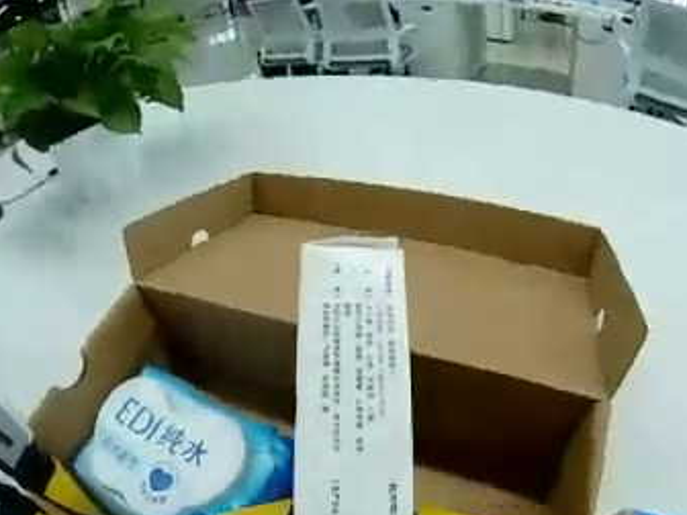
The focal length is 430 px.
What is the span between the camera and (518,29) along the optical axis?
12.957ft

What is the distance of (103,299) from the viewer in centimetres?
41.5

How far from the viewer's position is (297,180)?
0.367m

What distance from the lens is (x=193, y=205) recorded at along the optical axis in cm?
32.1

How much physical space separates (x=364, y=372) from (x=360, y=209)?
262 mm

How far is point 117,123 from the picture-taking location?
1.711ft

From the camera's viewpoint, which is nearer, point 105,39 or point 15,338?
point 15,338

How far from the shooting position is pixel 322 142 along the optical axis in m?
0.634

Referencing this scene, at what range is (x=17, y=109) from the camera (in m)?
0.418

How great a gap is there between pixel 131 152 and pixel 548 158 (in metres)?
0.616

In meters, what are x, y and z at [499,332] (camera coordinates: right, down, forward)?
(0.084, 0.038, 0.218)

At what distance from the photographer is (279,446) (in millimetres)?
209

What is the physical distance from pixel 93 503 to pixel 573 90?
10.145 ft

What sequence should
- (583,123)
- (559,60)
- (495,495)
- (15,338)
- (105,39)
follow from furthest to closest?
(559,60) → (583,123) → (105,39) → (15,338) → (495,495)

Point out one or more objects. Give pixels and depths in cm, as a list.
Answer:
- open cardboard shoe box (471, 299): 25.1 cm
- soft blue-and-white wet wipes pack (174, 452): 20.1 cm
- potted plant (82, 64): 46.3 cm
- white medicine carton (348, 432): 9.1 cm

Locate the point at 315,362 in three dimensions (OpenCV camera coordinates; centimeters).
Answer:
(-0.6, 2.4, 9.8)

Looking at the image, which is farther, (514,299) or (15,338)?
(15,338)
